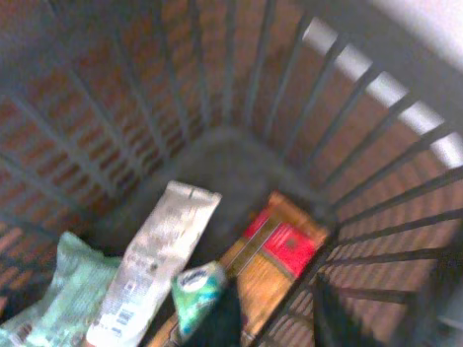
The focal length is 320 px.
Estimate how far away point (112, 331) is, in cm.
31.0
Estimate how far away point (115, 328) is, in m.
0.312
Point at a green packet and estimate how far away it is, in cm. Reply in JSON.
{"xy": [46, 330], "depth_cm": 30.9}
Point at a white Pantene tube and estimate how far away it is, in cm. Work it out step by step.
Position in the image: (158, 251)
Edge pixels: (125, 252), (171, 278)
Size in the image = sqrt((171 - 125)^2 + (278 - 252)^2) = 53 px
True size ≈ 5.7 cm
Depth = focal length * true size / size in the image = 320 * 5.7 / 53 = 34.4 cm
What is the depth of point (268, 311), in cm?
35.5
